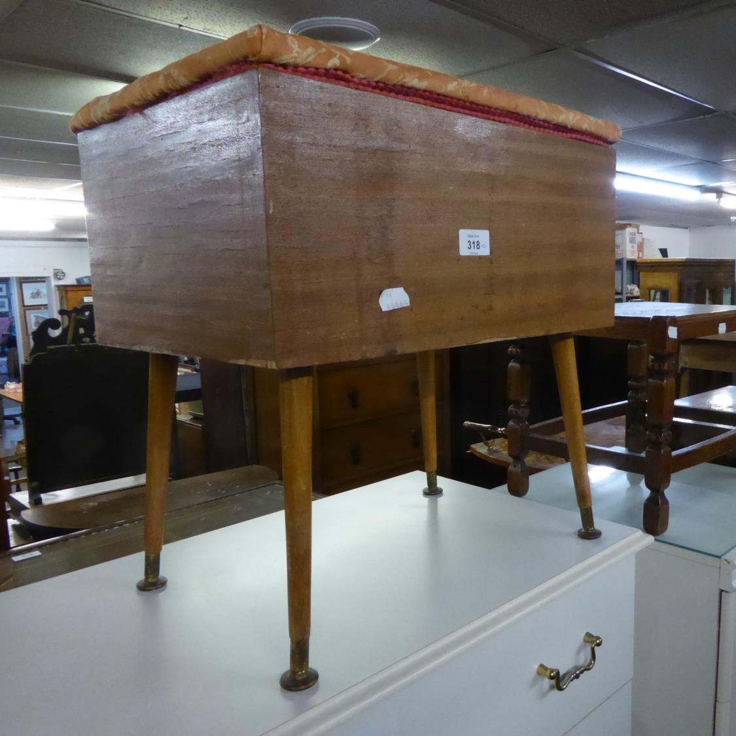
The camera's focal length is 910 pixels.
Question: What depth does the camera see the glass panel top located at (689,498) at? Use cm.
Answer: around 133.3 centimetres

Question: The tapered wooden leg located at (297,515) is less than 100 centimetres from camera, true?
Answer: yes

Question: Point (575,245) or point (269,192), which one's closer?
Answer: point (269,192)

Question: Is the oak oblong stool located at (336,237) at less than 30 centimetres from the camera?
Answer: no

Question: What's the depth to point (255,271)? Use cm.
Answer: around 69.7 centimetres

